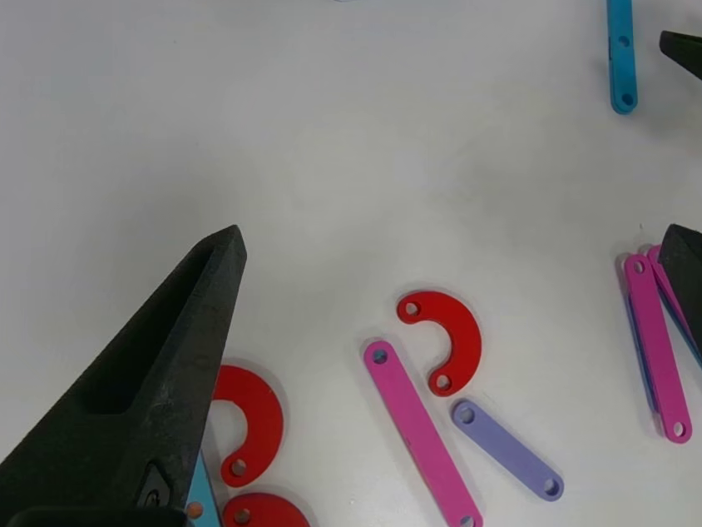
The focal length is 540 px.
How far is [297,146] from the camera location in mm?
369

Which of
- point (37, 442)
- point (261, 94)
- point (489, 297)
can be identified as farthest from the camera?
point (261, 94)

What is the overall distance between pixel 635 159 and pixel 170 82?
33.8 cm

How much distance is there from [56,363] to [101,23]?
225mm

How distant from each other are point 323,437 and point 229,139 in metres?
0.202

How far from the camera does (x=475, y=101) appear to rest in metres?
0.386

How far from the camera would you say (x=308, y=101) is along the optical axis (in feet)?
1.239

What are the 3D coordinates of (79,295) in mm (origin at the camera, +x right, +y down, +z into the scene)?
(-160, 19, 340)

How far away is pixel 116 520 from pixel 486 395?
0.305 m

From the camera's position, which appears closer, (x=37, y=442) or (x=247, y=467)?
(x=37, y=442)

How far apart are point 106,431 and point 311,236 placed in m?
0.283

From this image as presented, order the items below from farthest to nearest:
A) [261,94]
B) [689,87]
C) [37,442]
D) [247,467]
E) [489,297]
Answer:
[689,87] > [261,94] > [489,297] > [247,467] > [37,442]

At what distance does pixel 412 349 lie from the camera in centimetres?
34.3

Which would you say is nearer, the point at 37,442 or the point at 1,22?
the point at 37,442

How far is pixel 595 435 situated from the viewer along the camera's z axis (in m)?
0.339

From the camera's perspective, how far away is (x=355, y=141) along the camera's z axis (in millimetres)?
373

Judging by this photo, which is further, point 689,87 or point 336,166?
point 689,87

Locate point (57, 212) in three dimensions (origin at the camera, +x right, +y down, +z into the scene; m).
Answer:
(-0.178, -0.031, 0.351)

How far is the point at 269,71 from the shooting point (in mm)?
381

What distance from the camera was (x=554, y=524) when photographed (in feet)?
1.069

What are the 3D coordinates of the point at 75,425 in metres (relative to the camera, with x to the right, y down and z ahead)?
(-0.037, 0.022, 0.077)

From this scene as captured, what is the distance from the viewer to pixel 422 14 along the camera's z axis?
0.401 metres

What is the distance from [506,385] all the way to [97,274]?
0.265 meters
